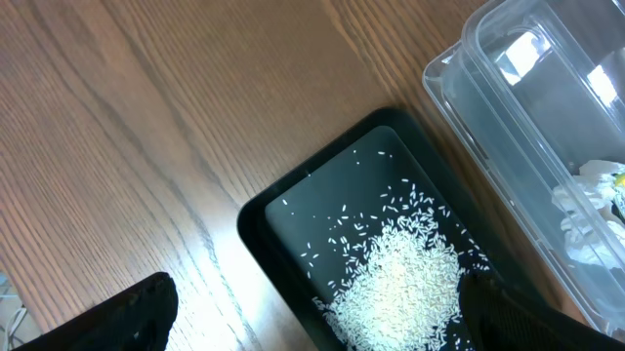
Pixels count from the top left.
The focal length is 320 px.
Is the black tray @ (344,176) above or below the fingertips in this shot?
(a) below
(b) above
b

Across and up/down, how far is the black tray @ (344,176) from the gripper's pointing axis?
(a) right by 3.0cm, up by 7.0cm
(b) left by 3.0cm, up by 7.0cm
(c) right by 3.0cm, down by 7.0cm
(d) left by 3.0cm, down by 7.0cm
c

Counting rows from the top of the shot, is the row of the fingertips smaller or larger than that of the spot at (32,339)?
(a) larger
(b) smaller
b

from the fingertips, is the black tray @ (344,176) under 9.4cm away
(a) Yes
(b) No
b

